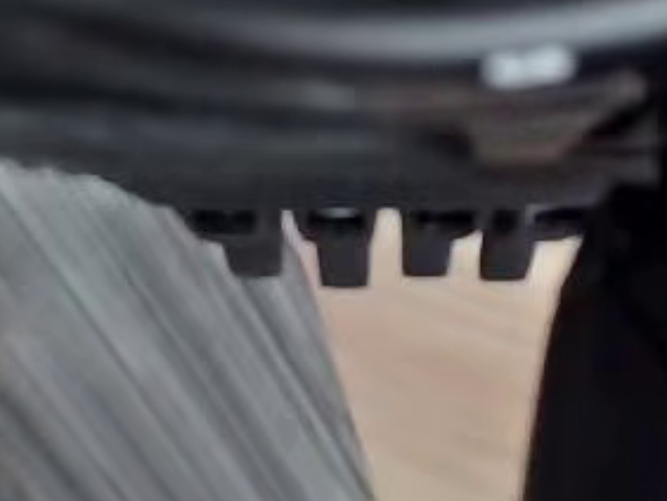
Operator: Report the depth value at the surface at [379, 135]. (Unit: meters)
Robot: 0.06 meters
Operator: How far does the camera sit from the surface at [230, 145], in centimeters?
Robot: 7 centimeters
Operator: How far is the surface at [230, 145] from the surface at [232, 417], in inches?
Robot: 25 inches
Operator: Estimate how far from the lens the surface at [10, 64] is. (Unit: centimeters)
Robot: 6 centimeters
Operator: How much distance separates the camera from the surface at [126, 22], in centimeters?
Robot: 5 centimeters
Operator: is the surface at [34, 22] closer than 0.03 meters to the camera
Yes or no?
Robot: no
